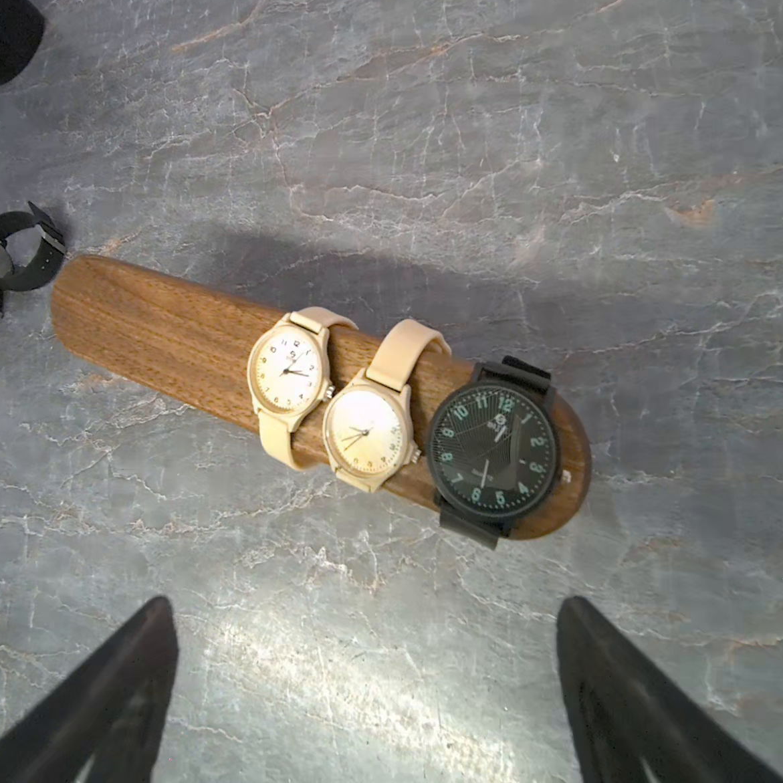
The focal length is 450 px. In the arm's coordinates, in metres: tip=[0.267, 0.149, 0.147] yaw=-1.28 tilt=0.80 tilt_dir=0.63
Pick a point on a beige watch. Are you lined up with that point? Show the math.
Beige watch: at (289, 380)
Where the gripper would land if it went straight down: (453, 562)
Error right in the image ≈ -0.043 m
Error up in the image ≈ 0.065 m
Image right, in the arm's axes = (cos(yaw), sin(yaw)) = (cos(-1.28), sin(-1.28)) = (0.287, -0.958)
Image up, in the arm's axes = (-sin(yaw), cos(yaw)) = (0.958, 0.287)
Move = error right * image right + error up * image up = -0.043 * (0.287, -0.958) + 0.065 * (0.958, 0.287) = (0.050, 0.060) m
Goal = tip + move = (0.267, 0.149) + (0.050, 0.060) = (0.317, 0.209) m
Length of the move = sqrt(0.050^2 + 0.060^2) = 0.078 m
Lined up (within 0.02 m)? 0.078 >= 0.02, so no
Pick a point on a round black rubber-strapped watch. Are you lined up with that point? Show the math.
Round black rubber-strapped watch: at (495, 438)
Where the gripper would land if it went straight down: (453, 562)
Error right in the image ≈ 0.027 m
Error up in the image ≈ 0.043 m
Image right, in the arm's axes = (cos(yaw), sin(yaw)) = (cos(-1.28), sin(-1.28)) = (0.287, -0.958)
Image up, in the arm's axes = (-sin(yaw), cos(yaw)) = (0.958, 0.287)
Move = error right * image right + error up * image up = 0.027 * (0.287, -0.958) + 0.043 * (0.958, 0.287) = (0.049, -0.014) m
Goal = tip + move = (0.267, 0.149) + (0.049, -0.014) = (0.316, 0.135) m
Length of the move = sqrt(0.049^2 + (-0.014)^2) = 0.051 m
Lined up (within 0.02 m)? 0.051 >= 0.02, so no
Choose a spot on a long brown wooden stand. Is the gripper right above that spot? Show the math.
Long brown wooden stand: at (160, 329)
Where the gripper would land if it went straight down: (453, 562)
Error right in the image ≈ -0.112 m
Error up in the image ≈ 0.093 m
Image right, in the arm's axes = (cos(yaw), sin(yaw)) = (cos(-1.28), sin(-1.28)) = (0.287, -0.958)
Image up, in the arm's axes = (-sin(yaw), cos(yaw)) = (0.958, 0.287)
Move = error right * image right + error up * image up = -0.112 * (0.287, -0.958) + 0.093 * (0.958, 0.287) = (0.057, 0.134) m
Goal = tip + move = (0.267, 0.149) + (0.057, 0.134) = (0.324, 0.283) m
Length of the move = sqrt(0.057^2 + 0.134^2) = 0.146 m
Lined up (within 0.02 m)? 0.146 >= 0.02, so no
